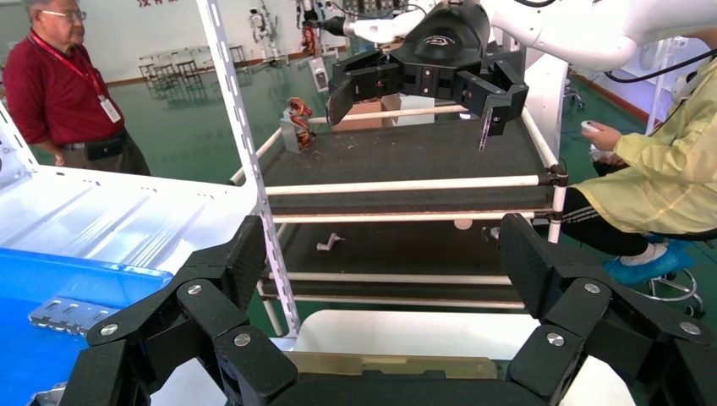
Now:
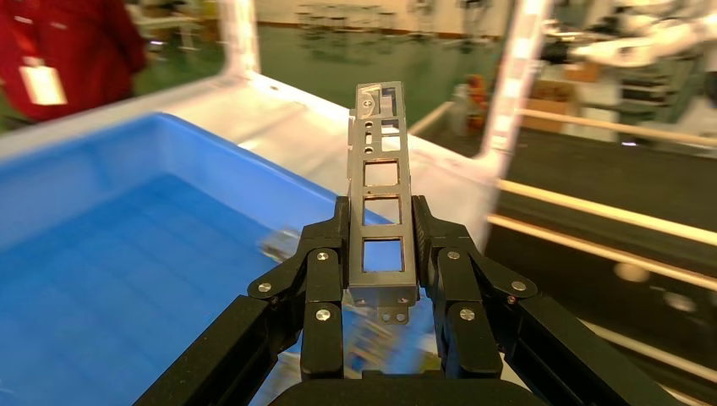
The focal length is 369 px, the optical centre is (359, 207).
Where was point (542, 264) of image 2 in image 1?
[400, 239]
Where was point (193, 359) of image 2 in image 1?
on the gripper
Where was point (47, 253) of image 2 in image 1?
out of view
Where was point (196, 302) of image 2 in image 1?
out of view
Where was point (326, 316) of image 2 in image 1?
on the gripper
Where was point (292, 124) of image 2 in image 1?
[80, 202]
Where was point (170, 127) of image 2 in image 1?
out of view
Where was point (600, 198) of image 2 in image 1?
[410, 175]
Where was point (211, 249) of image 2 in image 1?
out of view
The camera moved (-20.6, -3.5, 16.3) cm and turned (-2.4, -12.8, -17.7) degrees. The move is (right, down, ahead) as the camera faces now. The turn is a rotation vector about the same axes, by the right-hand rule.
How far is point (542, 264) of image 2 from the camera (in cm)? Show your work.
Same point in image 1: (400, 239)
Lens distortion: small
Corrected for the turn = (400, 239) rotated by (2.4, 12.8, 17.7) degrees = (475, 249)
Parallax in x = 475 - 542 = -67 px
Pixels from centre = 475 - 359 = 116 px
Depth = (focal length * move right - pixels from centre * move ahead) / parallax = (369 * (-20.6) - 116 * 16.3) / (-67) = (-7601.4 - 1890.8) / (-67) = -9492.2 / (-67) = 141.7 cm
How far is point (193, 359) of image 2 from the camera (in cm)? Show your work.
Same point in image 1: it moves with the camera, so can't triangulate
Depth by eye ≈ 8.2 cm
